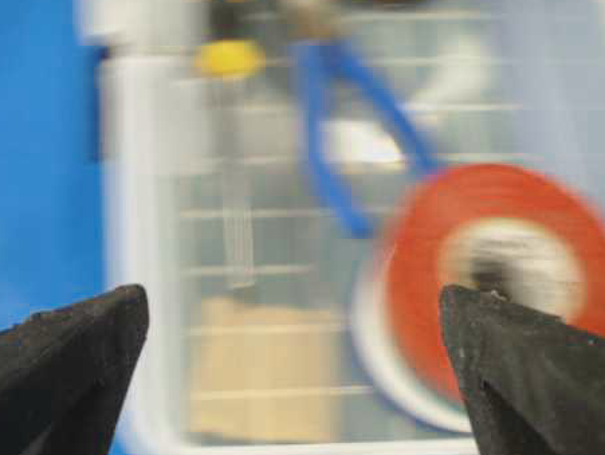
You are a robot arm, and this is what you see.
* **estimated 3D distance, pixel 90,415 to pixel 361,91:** 270 millimeters.
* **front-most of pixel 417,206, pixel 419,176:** Pixel 417,206.
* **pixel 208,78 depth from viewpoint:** 378 millimeters.
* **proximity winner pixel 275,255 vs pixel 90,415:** Pixel 90,415.
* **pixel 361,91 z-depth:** 381 millimeters.
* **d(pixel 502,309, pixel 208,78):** 265 millimeters.
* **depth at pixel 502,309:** 135 millimeters.
